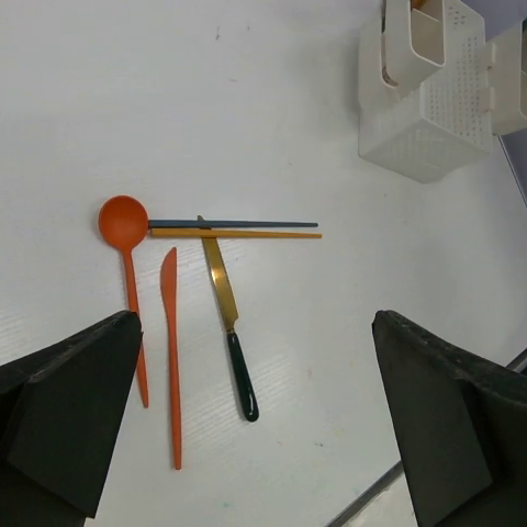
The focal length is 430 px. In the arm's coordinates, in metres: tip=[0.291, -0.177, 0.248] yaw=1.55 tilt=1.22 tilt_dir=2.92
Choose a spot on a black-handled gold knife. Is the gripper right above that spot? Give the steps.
Black-handled gold knife: pixel (217, 269)
Going straight down, the gripper lands at: (127, 359)
Gap right in the image ≈ 0.074 m
Gap up in the image ≈ 0.086 m
Image right, in the arm's axes = (cos(yaw), sin(yaw)) = (cos(1.55), sin(1.55)) = (0.021, 1.000)
Image up, in the arm's axes = (-sin(yaw), cos(yaw)) = (-1.000, 0.021)
Move = gap right * image right + gap up * image up = 0.074 * (0.021, 1.000) + 0.086 * (-1.000, 0.021) = (-0.084, 0.076) m
Goal = tip + move = (0.291, -0.177) + (-0.084, 0.076) = (0.207, -0.101) m
Length of the move = sqrt((-0.084)^2 + 0.076^2) = 0.113 m
Lined up (within 0.02 m)? 0.113 >= 0.02, so no
